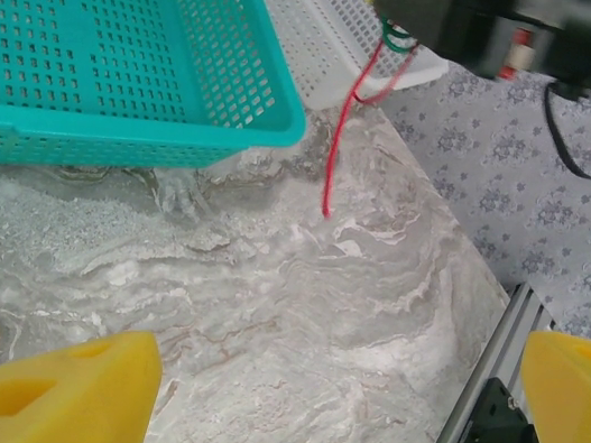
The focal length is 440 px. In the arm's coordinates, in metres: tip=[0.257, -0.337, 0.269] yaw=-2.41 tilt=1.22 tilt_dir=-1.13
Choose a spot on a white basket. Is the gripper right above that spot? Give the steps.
White basket: at (326, 27)
Going straight down, the gripper lands: below the image
Gap right in the image ≈ 0.083 m
Gap up in the image ≈ 0.383 m
Image right, in the arm's axes = (cos(yaw), sin(yaw)) = (cos(-2.41), sin(-2.41)) = (-0.744, -0.668)
Image up, in the arm's axes = (-sin(yaw), cos(yaw)) = (0.668, -0.744)
Move = gap right × image right + gap up × image up = 0.083 × (-0.744, -0.668) + 0.383 × (0.668, -0.744) = (0.194, -0.340) m
Target = tip + move = (0.257, -0.337) + (0.194, -0.340) = (0.451, -0.677) m
Length of the move = √(0.194² + (-0.340)²) = 0.391 m
Lined up (within 0.02 m)? 0.391 ≥ 0.02, so no
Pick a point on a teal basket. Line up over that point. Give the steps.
Teal basket: at (125, 47)
Going straight down, the gripper lands: below the image
Gap right in the image ≈ -0.074 m
Gap up in the image ≈ 0.329 m
Image right, in the arm's axes = (cos(yaw), sin(yaw)) = (cos(-2.41), sin(-2.41)) = (-0.744, -0.668)
Image up, in the arm's axes = (-sin(yaw), cos(yaw)) = (0.668, -0.744)
Move = gap right × image right + gap up × image up = -0.074 × (-0.744, -0.668) + 0.329 × (0.668, -0.744) = (0.275, -0.195) m
Target = tip + move = (0.257, -0.337) + (0.275, -0.195) = (0.532, -0.532) m
Length of the move = √(0.275² + (-0.195)²) = 0.337 m
Lined up before the move (within 0.02 m)? 0.337 ≥ 0.02, so no
